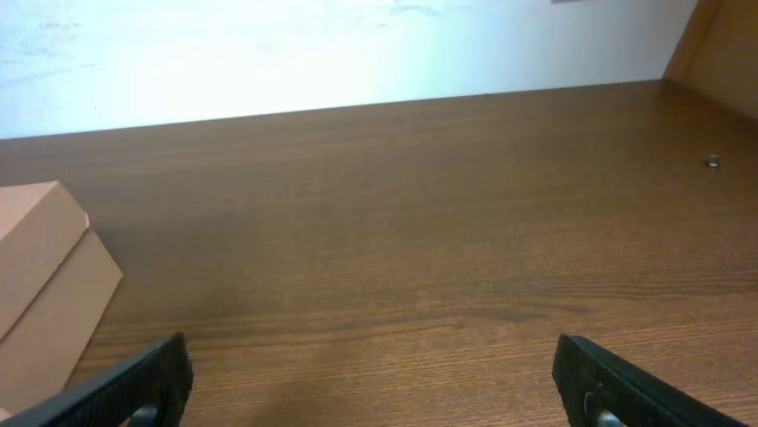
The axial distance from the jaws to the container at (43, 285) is 13.0 centimetres.
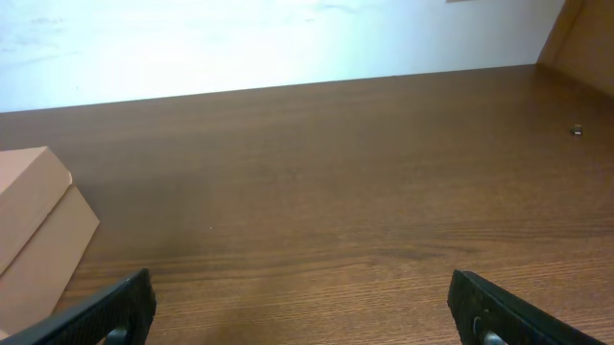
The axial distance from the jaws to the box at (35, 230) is 13.0 centimetres.
